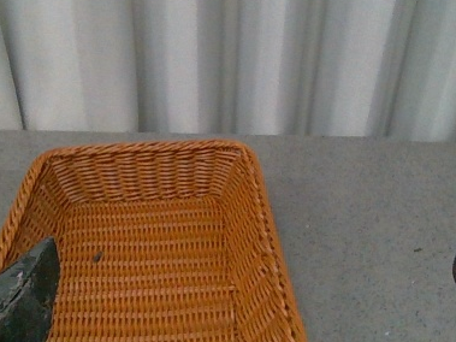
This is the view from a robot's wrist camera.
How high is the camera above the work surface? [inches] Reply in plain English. The lens's height over the work surface is 13.6 inches.
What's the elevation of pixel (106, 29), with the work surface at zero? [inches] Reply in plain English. Pixel (106, 29) is 6.2 inches above the work surface.
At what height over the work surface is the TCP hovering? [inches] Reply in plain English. The tool tip's height over the work surface is 10.9 inches.
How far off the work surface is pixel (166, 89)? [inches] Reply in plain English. Relative to the work surface, the height of pixel (166, 89) is 2.5 inches.
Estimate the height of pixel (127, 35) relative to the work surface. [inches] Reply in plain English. Measured up from the work surface, pixel (127, 35) is at 5.7 inches.
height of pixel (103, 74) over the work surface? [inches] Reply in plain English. Pixel (103, 74) is 3.7 inches above the work surface.
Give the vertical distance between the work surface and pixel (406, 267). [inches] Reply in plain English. Measured up from the work surface, pixel (406, 267) is at 0.0 inches.
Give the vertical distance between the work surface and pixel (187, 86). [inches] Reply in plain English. Relative to the work surface, the height of pixel (187, 86) is 2.9 inches.
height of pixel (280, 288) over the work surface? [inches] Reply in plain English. Pixel (280, 288) is 2.6 inches above the work surface.
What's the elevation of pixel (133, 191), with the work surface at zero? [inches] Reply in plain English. Relative to the work surface, the height of pixel (133, 191) is 0.9 inches.
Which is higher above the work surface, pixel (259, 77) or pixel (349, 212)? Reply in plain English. The one that's higher is pixel (259, 77).
